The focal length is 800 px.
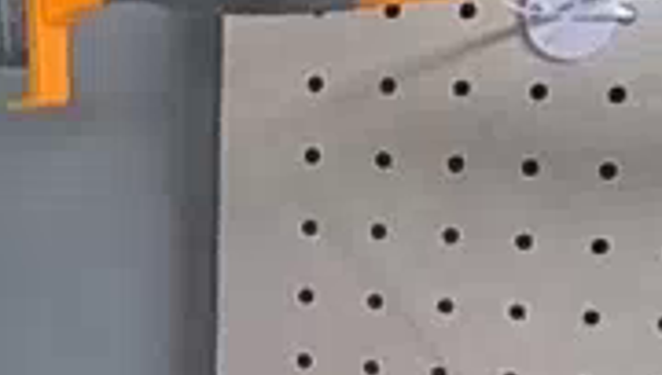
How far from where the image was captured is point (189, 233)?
370mm

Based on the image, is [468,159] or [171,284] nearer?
[468,159]

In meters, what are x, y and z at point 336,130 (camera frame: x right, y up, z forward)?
(0.002, 0.022, 0.328)

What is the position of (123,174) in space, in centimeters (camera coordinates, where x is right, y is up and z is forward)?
(-9.7, 0.5, 37.3)

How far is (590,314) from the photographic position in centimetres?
32.3

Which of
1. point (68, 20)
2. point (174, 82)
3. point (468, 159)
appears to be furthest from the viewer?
point (174, 82)

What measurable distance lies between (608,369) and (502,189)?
0.085m

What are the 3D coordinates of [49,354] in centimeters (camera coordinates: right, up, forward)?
(-14.1, -8.4, 38.7)

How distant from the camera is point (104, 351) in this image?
1.253 feet

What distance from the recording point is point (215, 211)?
36.8 centimetres

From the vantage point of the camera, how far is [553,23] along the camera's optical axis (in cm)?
30.7

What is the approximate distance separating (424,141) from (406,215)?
0.099 ft

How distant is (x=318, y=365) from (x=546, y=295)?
99mm

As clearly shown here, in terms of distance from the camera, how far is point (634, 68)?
30.9 centimetres

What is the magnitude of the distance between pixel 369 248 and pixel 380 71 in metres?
0.071

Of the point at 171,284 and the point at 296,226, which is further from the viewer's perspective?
the point at 171,284

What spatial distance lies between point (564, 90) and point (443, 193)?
60 millimetres

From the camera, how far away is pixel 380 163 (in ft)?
1.077

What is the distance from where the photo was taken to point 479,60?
31.8cm

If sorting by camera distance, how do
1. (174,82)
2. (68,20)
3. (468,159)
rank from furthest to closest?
(174,82), (468,159), (68,20)

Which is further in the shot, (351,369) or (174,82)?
(174,82)

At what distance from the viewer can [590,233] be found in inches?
12.45

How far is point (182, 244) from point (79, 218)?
0.052 m
